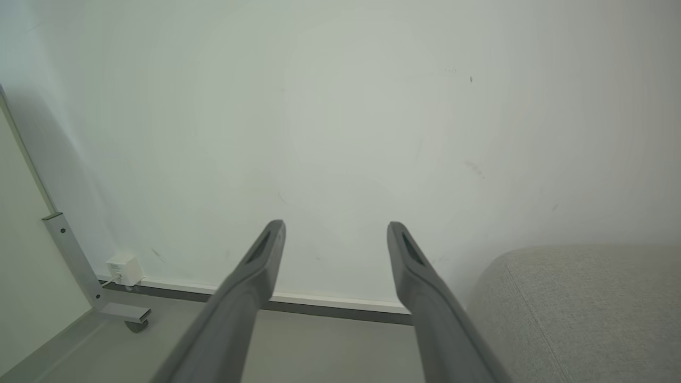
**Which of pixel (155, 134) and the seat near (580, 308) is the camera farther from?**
pixel (155, 134)

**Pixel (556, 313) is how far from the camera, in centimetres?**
approximately 29.3 centimetres

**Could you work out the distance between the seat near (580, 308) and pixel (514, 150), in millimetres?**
approximately 300 millimetres

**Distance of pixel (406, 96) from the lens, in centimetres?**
approximately 47.8 centimetres

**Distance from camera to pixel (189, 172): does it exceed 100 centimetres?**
no

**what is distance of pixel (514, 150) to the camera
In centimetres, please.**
approximately 47.4 centimetres

